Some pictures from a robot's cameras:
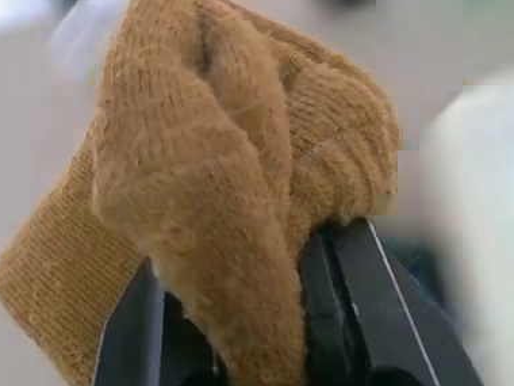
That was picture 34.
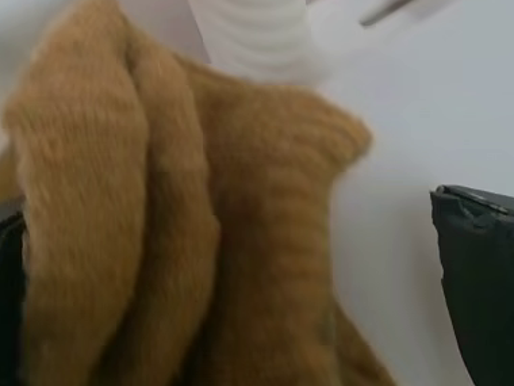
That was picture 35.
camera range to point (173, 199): 0.08 m
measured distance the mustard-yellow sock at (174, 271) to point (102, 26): 0.04 m
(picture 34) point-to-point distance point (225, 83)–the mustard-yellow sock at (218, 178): 0.02 m
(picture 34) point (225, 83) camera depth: 0.08 m
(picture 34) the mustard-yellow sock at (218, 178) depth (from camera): 0.06 m
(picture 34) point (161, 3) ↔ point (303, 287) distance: 0.05 m
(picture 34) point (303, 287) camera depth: 0.07 m
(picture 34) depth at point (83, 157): 0.09 m
